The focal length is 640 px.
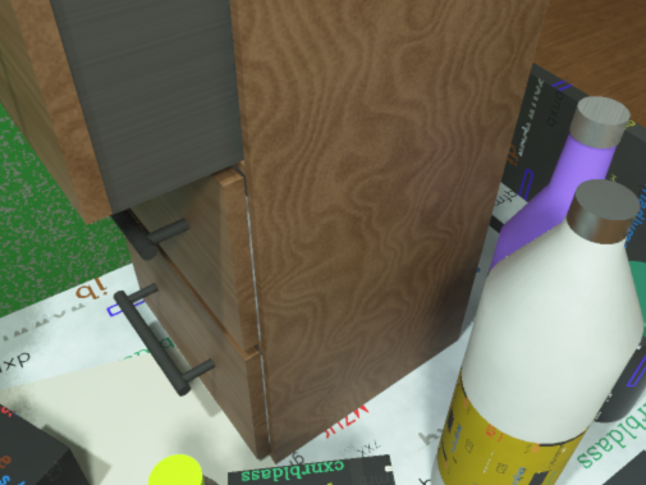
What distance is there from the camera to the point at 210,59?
0.909ft

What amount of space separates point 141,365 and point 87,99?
39.5cm

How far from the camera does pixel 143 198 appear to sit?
30.0 centimetres

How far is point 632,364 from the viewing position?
495 millimetres

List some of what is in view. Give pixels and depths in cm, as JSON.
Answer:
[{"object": "box", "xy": [22, 472], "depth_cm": 45.0}]

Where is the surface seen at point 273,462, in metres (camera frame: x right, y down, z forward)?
(-0.041, 0.183, 0.536)

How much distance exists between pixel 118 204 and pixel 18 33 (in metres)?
0.087

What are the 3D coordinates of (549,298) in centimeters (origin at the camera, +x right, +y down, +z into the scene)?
(11.5, 2.9, 32.4)

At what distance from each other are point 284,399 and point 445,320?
178 millimetres

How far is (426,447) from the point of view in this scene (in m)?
0.547

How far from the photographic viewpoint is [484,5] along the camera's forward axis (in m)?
0.350

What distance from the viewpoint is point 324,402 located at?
1.712 feet

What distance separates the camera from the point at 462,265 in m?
0.530

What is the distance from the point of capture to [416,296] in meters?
0.511
